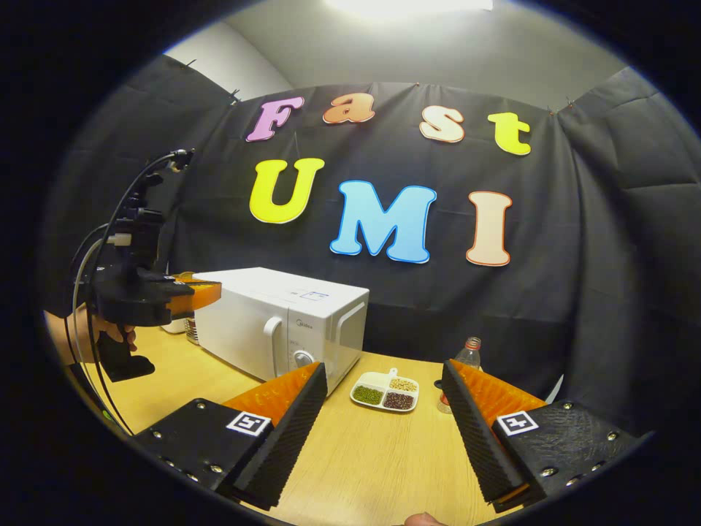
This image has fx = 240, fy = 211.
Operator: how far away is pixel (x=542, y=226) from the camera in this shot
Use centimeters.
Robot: 64.5 cm
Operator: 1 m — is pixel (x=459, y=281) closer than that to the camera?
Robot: Yes
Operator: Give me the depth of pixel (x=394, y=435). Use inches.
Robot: 12.5 in
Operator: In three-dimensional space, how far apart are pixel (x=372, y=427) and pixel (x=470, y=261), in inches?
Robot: 26.2 in
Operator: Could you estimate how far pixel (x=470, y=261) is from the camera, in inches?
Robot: 29.2 in
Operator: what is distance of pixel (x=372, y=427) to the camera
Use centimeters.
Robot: 34.5 cm
